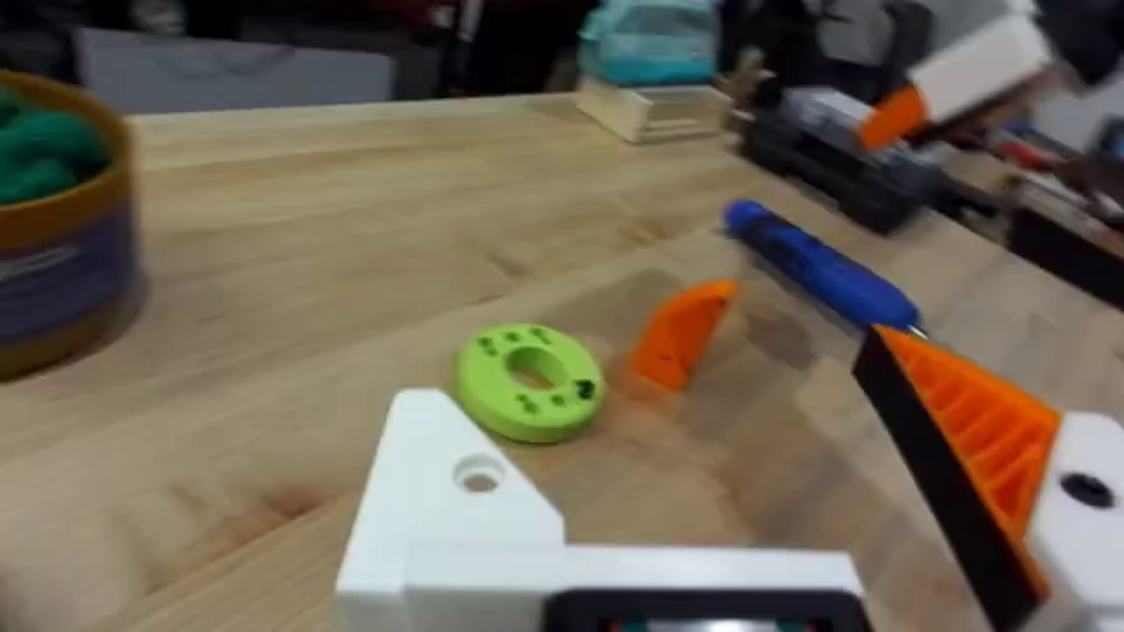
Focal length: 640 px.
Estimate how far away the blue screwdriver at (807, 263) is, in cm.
58.5
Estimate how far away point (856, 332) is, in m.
0.573
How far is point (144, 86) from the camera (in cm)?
131.3
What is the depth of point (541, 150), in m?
0.698
